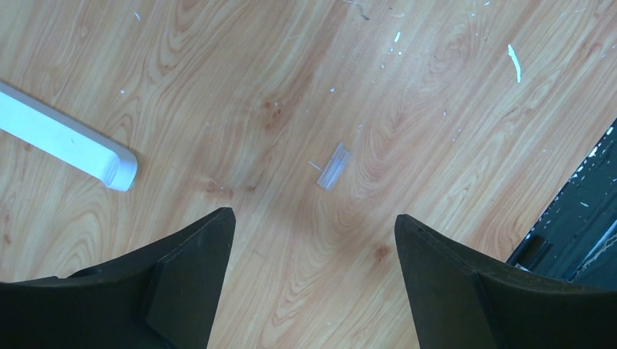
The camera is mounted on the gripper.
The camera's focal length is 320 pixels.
Input: How far apart sideways are the gripper tips and the white plastic handle near (35, 123), and in what direction? (Unit: inches) No need to be exact.
Output: left: 9 in
Input: Approach-axis distance from fingertips to the white plastic handle near (35, 123), please. (Unit: inches) No need to be exact.
Output: 4 in
